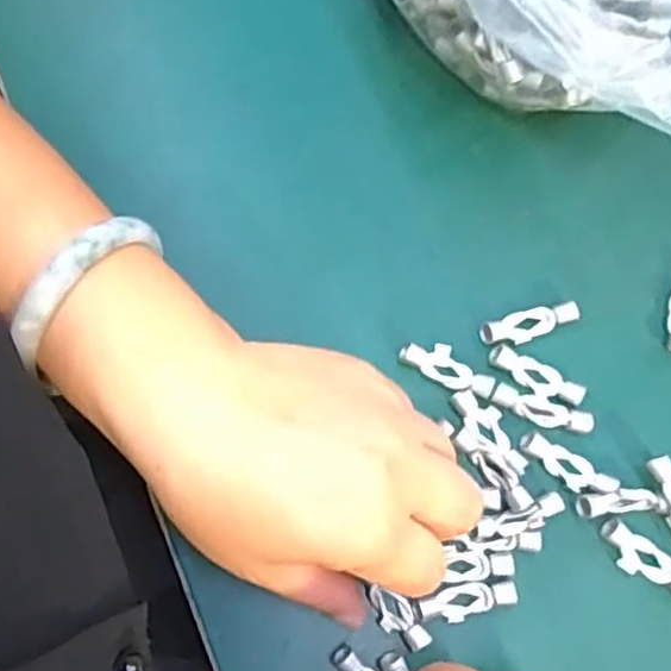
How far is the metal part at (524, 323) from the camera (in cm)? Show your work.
Edges: (482, 340), (579, 308)
Physical size: about 4.1 cm
Size in the image = sqrt((579 - 482)^2 + (340 - 308)^2) = 102 px
Focal length: about 750 px
Distance = focal length * physical size / size in the image = 750 * 4.1 / 102 = 30.1 cm
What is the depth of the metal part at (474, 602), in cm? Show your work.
Edges: (422, 614), (515, 585)
Physical size: about 3.6 cm
Size in the image = sqrt((515 - 422)^2 + (614 - 585)^2) = 97 px
Distance = focal length * physical size / size in the image = 750 * 3.6 / 97 = 27.8 cm
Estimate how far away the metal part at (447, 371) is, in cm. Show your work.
Edges: (402, 348), (491, 398)
Physical size: about 4.1 cm
Size in the image = sqrt((491 - 402)^2 + (398 - 348)^2) = 102 px
Distance = focal length * physical size / size in the image = 750 * 4.1 / 102 = 30.1 cm
